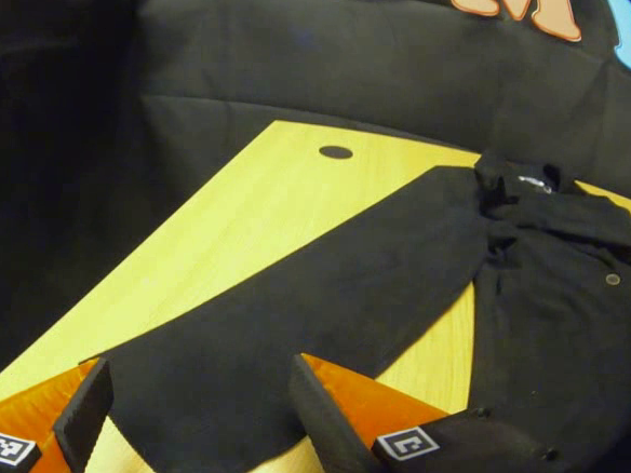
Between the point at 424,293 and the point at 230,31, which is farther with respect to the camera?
the point at 230,31

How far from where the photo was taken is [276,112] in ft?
2.490

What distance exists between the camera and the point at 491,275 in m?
0.272

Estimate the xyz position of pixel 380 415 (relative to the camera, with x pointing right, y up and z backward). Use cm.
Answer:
(2.7, -6.5, -9.7)

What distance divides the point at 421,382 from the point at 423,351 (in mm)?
26

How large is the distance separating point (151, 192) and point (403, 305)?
0.807m

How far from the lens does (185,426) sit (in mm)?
138

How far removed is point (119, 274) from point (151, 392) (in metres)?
0.110

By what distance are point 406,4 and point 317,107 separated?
0.353m

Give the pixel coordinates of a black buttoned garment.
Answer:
[548,296]

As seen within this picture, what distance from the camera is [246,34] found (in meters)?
0.653

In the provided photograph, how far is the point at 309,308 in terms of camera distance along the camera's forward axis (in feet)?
0.746

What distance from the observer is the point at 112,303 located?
0.630 feet

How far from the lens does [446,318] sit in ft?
0.777

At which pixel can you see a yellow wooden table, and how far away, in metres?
(255, 199), 0.340 metres

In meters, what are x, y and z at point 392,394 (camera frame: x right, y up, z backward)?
(0.033, -0.064, -0.112)

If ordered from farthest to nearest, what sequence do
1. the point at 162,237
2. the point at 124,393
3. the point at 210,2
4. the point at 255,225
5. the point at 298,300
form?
the point at 210,2, the point at 255,225, the point at 162,237, the point at 298,300, the point at 124,393

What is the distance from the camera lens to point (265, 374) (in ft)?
0.583

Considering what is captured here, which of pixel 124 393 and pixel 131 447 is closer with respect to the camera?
pixel 131 447
